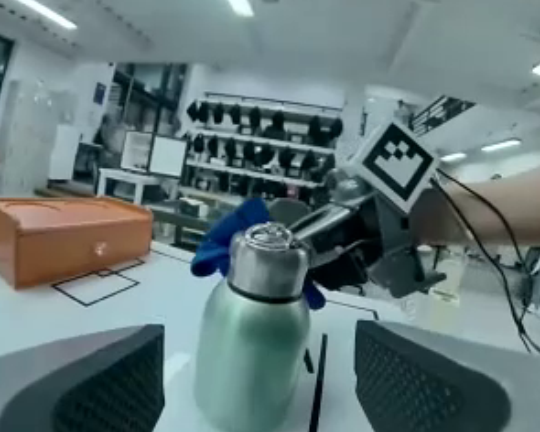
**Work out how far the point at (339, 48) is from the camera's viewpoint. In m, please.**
approximately 3.208 metres

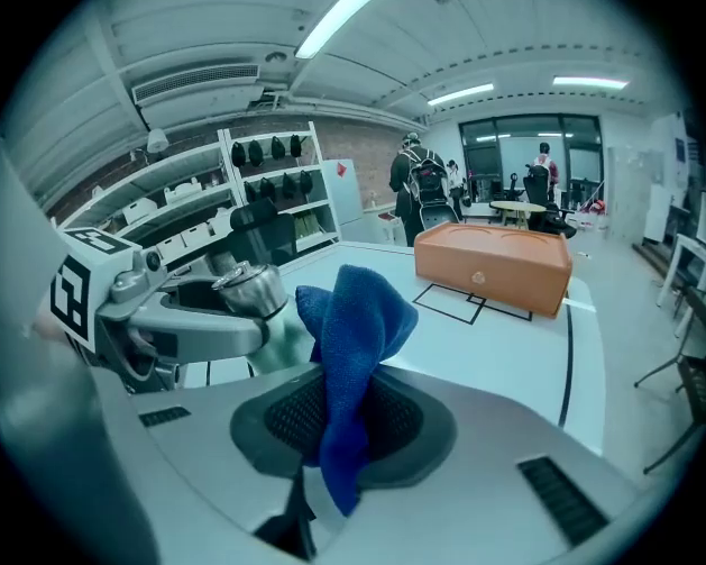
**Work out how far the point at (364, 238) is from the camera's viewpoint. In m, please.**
approximately 2.552 metres

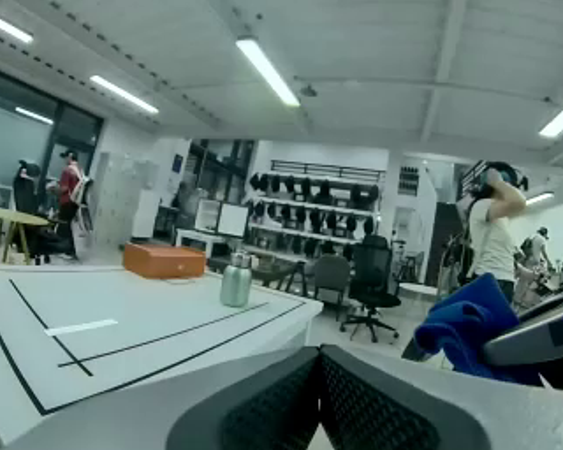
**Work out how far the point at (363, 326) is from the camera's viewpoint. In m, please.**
approximately 3.179 metres

